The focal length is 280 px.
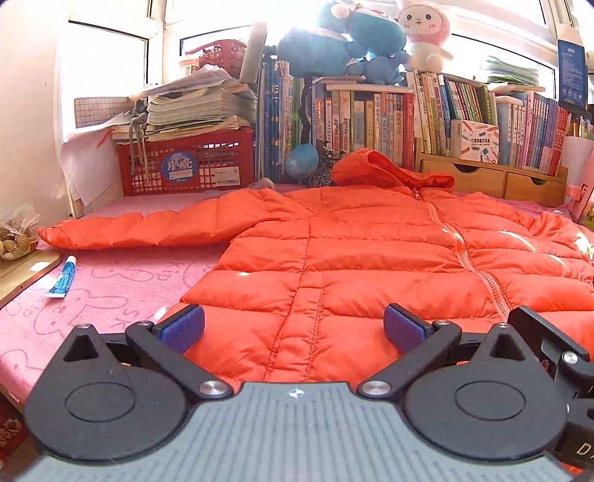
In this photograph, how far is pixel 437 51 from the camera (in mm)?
516

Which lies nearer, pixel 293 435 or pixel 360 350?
pixel 293 435

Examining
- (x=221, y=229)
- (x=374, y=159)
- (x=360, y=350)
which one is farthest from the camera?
(x=374, y=159)

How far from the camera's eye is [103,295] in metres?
0.220

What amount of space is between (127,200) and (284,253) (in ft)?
1.792

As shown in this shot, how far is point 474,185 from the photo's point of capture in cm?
54.9

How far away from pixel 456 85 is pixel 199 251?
69.5 centimetres

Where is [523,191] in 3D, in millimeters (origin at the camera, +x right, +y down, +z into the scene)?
(579, -126, 522)

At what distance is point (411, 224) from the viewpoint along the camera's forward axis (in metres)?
0.309

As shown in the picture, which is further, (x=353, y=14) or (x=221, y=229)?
(x=353, y=14)

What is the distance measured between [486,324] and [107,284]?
0.336 metres

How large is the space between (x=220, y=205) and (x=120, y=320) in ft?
0.693

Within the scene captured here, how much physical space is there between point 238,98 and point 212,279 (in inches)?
19.38

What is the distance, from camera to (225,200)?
37.6 centimetres

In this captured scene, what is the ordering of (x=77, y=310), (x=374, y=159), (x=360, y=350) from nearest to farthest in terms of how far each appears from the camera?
(x=360, y=350)
(x=77, y=310)
(x=374, y=159)

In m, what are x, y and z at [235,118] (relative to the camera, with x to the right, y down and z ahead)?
(-0.114, -0.231, 0.479)

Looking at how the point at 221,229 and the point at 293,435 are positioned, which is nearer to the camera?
the point at 293,435

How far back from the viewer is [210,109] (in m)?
0.497

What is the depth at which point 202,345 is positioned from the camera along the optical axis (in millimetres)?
142

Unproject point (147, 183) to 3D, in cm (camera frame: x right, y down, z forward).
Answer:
(-37.6, -14.5, 62.2)

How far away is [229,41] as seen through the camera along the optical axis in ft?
1.638

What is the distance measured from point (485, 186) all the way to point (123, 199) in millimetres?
897

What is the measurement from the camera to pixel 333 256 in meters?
0.236
